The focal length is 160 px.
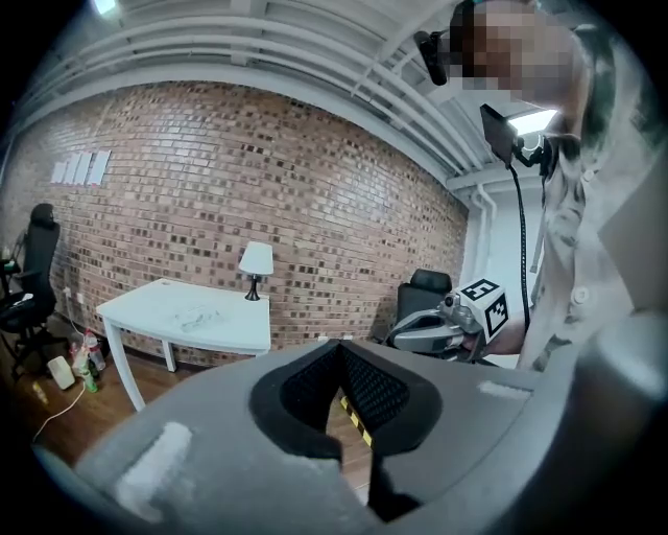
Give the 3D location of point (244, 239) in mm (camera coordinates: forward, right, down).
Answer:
(979, -614, -175)

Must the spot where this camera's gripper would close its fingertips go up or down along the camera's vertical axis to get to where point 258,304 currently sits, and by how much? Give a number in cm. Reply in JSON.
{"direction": "down", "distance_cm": 18.6}

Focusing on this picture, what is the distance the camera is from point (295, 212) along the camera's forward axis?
109.1 centimetres

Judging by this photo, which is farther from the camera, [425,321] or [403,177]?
[403,177]

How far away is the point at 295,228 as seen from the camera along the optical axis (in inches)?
43.60

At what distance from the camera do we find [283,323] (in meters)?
1.16

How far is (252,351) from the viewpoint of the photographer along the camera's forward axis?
0.53 m

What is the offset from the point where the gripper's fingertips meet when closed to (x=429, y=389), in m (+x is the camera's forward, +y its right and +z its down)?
(-0.060, 0.032, -0.001)

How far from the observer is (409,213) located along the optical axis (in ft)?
5.02

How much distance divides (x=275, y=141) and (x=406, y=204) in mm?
1338

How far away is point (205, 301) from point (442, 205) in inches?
100.61

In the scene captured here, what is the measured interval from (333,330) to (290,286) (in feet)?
1.84

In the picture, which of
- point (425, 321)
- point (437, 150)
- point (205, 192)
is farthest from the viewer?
point (437, 150)

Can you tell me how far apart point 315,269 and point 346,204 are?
0.58m

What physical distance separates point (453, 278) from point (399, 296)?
1.46 meters

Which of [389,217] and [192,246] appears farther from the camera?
[389,217]

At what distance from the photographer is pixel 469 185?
1.51 metres

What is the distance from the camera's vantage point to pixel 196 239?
846 millimetres

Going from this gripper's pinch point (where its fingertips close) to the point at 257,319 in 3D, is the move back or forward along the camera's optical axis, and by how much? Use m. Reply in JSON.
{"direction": "forward", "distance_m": 0.610}

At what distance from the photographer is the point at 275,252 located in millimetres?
1071

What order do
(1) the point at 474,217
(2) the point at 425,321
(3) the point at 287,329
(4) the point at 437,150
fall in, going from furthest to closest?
(1) the point at 474,217, (4) the point at 437,150, (3) the point at 287,329, (2) the point at 425,321

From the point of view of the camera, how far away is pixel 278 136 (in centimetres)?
94.8

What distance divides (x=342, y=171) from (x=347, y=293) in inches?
40.36

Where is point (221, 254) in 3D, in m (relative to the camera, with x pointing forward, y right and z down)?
(0.929, -0.764, -0.075)

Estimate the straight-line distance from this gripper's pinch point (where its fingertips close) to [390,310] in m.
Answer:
1.65

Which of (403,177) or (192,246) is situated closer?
(192,246)

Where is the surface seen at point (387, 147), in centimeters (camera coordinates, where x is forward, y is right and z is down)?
(133.1, 53.0, -118.8)
